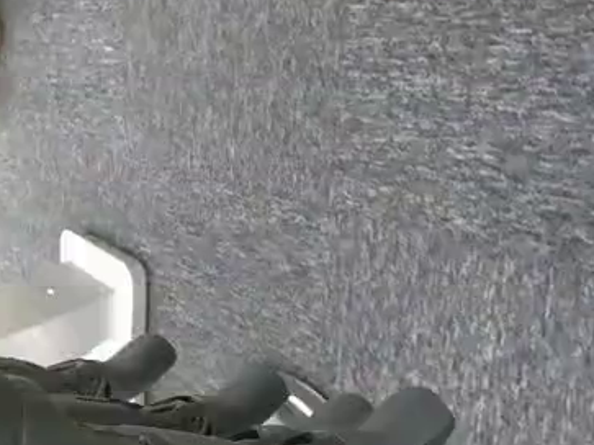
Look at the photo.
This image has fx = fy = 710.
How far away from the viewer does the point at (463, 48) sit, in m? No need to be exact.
0.69m
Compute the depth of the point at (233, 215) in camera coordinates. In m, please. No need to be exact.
0.99m
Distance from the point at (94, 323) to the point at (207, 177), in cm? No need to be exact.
37cm
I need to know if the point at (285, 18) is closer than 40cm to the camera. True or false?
False
